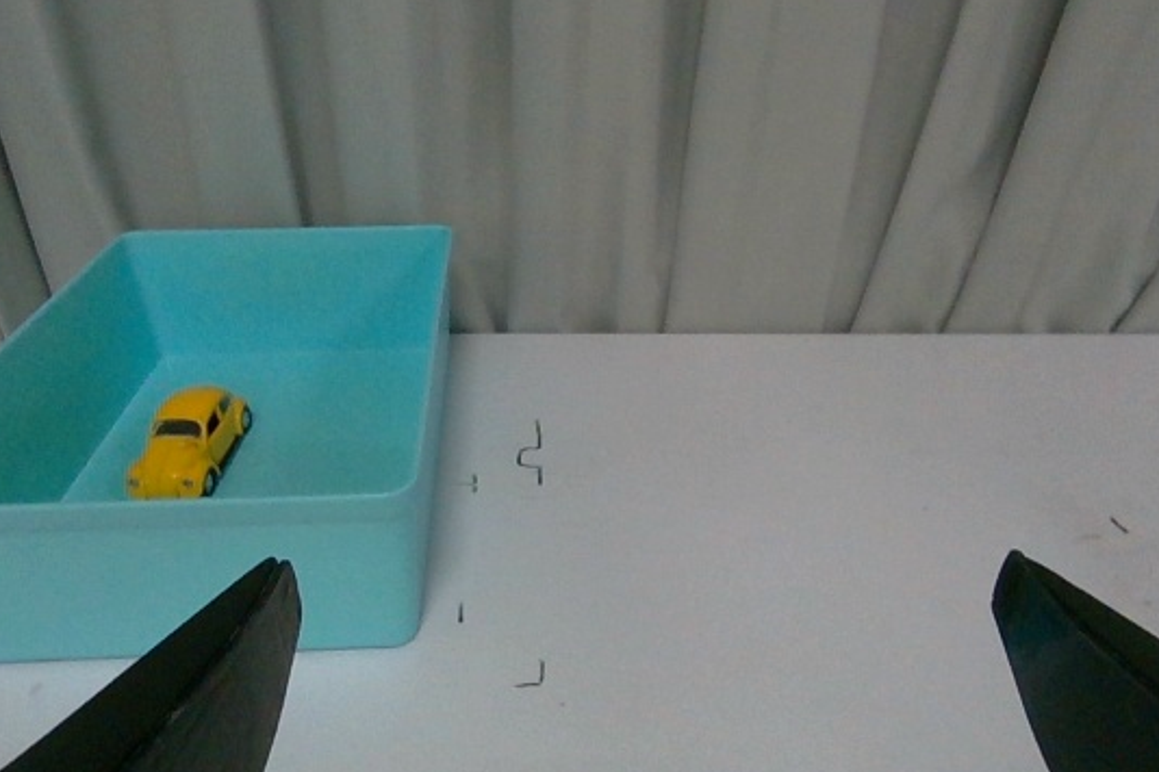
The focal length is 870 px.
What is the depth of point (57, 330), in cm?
51.9
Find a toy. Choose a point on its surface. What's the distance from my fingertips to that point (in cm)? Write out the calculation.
Where the fingertips would meet: at (631, 566), depth ≈ 10.2 cm
Toy: at (200, 423), depth ≈ 50.9 cm
Ahead = object depth − fingertip depth = 50.9 − 10.2 = 40.7 cm
Right of the fingertips ≈ -21.7 cm
Down from the fingertips ≈ 0.2 cm
Straight-line distance = √(ahead² + right² + down²) = √(40.7² + (-21.7)² + 0.2²) = 46.1 cm
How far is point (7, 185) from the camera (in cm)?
55.4
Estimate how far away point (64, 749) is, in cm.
6.9
